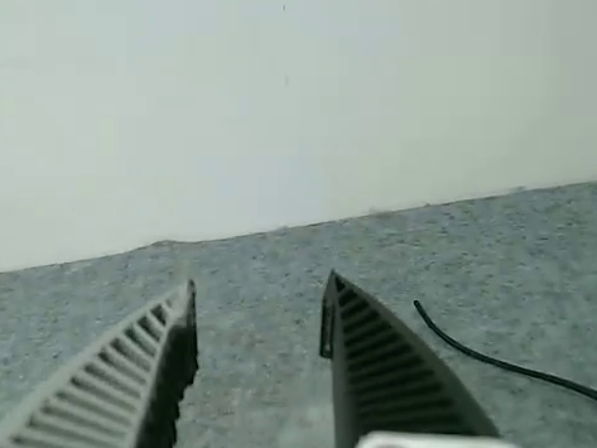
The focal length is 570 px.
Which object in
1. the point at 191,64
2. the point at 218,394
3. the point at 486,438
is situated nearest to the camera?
the point at 486,438

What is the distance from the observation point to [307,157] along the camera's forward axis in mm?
468

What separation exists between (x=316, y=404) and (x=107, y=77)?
28.0cm

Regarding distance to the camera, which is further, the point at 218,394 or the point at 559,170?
the point at 559,170

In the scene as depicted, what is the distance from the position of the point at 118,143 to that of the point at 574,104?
0.368 m

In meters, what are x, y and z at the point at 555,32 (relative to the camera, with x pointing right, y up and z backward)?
(0.195, 0.146, -0.443)

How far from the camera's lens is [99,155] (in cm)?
44.8

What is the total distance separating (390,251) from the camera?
44.3cm

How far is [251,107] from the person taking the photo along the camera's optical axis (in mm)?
444

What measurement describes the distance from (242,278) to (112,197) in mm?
134

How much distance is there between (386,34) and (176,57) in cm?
16.0

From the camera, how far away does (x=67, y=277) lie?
0.463 meters

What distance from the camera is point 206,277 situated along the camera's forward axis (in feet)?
1.442

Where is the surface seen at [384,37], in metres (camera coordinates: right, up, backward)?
(0.065, 0.141, -0.430)

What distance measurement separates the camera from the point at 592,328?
348mm

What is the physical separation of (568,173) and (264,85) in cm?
26.9

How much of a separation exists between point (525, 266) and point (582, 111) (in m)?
0.157

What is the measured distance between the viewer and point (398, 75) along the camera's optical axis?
17.51 inches

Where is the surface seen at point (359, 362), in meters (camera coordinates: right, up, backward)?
(0.010, -0.024, -0.102)

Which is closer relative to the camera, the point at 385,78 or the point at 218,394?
the point at 218,394

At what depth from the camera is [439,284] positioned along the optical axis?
40.0 centimetres

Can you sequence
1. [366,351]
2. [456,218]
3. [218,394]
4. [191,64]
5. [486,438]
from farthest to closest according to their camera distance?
[456,218] → [191,64] → [218,394] → [366,351] → [486,438]
